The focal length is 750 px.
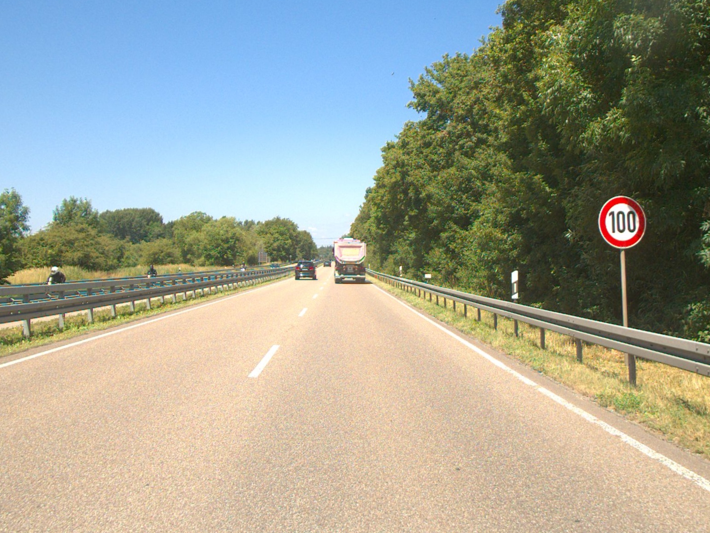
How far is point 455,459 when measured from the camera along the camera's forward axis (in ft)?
19.3

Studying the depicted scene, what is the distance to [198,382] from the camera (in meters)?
9.53

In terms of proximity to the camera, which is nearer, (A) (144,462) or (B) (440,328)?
(A) (144,462)

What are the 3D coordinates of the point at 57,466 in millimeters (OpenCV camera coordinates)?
(-2218, 1419, 5576)

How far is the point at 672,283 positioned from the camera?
44.4 feet

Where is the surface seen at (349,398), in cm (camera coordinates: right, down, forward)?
(-6, 144, 857)

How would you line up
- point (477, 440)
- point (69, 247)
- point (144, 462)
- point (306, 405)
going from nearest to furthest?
point (144, 462) → point (477, 440) → point (306, 405) → point (69, 247)

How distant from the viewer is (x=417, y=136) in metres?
50.9

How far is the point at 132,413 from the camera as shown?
24.6ft

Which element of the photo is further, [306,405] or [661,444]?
[306,405]

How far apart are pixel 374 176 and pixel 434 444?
231 ft

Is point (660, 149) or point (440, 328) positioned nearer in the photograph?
point (660, 149)

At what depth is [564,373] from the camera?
33.4 ft

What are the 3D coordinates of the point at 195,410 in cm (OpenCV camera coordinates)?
(-165, 141, 772)

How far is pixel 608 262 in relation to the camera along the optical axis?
45.5 feet

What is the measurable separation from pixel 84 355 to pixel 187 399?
14.8 feet

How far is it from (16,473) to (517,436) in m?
4.10

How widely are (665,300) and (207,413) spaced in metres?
8.99

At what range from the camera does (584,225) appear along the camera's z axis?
14168mm

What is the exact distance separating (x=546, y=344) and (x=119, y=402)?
26.1ft

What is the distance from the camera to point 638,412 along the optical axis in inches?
304

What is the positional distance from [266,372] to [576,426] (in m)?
4.61

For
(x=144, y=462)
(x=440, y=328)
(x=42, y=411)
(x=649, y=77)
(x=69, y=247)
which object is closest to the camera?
(x=144, y=462)
